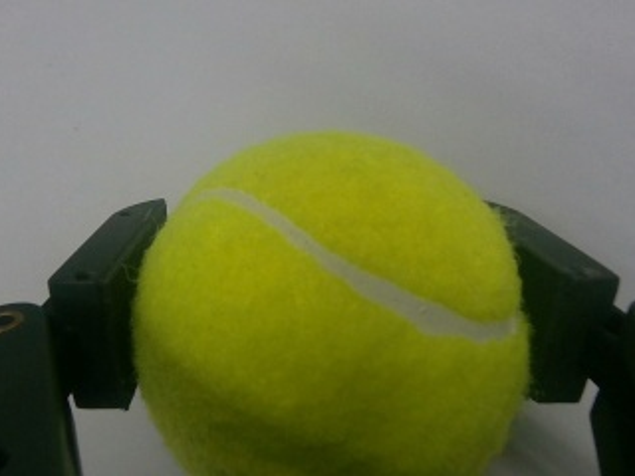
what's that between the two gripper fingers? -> It's a fuzzy yellow-green tennis ball with a white seam.
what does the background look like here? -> plain, light grey surface
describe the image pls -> A close-up of a bright yellow-green tennis ball between two dark gripper fingers, against a plain light grey background.
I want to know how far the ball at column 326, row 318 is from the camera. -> About 0.060 m.
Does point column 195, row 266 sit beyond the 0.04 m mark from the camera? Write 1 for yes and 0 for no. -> 1
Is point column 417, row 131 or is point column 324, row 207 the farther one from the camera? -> Point column 417, row 131.
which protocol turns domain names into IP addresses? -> DNS
